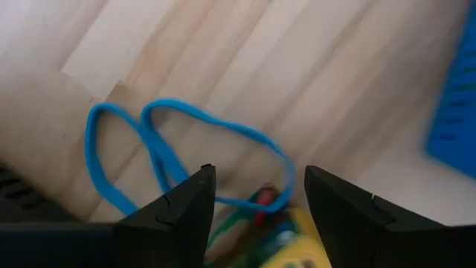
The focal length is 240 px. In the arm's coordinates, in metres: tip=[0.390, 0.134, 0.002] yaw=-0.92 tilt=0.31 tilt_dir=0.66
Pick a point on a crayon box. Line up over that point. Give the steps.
Crayon box: pixel (286, 242)
Going straight down, the gripper lands at: (261, 176)
Error right in the image ≈ 0.008 m
Error up in the image ≈ -0.022 m
Image right, in the arm's axes = (cos(yaw), sin(yaw)) = (cos(-0.92), sin(-0.92)) = (0.606, -0.796)
Image up, in the arm's axes = (-sin(yaw), cos(yaw)) = (0.796, 0.606)
Move = error right × image right + error up × image up = 0.008 × (0.606, -0.796) + (-0.022) × (0.796, 0.606) = (-0.013, -0.020) m
Target = tip + move = (0.390, 0.134) + (-0.013, -0.020) = (0.377, 0.114) m
Length of the move = √((-0.013)² + (-0.020)²) = 0.024 m
Lined up before the move (within 0.02 m)? 0.024 ≥ 0.02, so no
